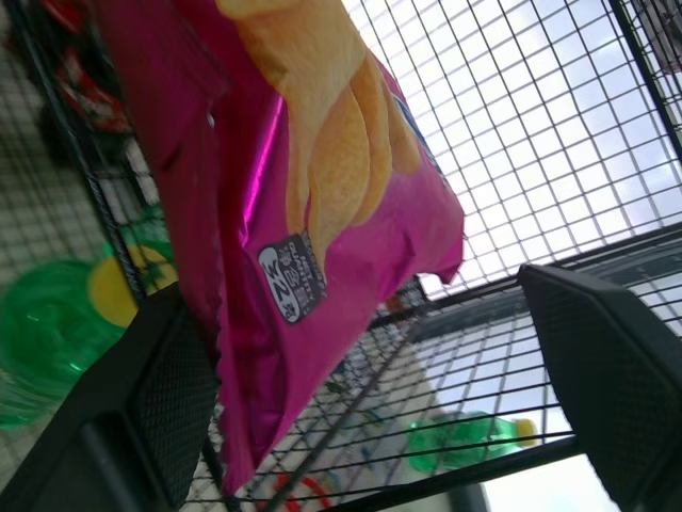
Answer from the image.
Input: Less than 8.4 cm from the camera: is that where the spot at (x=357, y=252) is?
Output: no
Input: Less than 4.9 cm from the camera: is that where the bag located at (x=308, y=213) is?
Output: no
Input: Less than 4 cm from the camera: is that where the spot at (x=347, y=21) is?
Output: no
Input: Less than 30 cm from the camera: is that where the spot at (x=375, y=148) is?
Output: yes
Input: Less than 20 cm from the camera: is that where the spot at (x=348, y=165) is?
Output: yes
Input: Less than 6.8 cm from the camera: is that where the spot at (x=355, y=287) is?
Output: no
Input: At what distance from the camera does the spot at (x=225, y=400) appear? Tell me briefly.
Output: 7.7 cm or so.
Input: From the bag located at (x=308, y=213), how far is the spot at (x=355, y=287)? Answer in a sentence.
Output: The distance is about 3.3 cm.
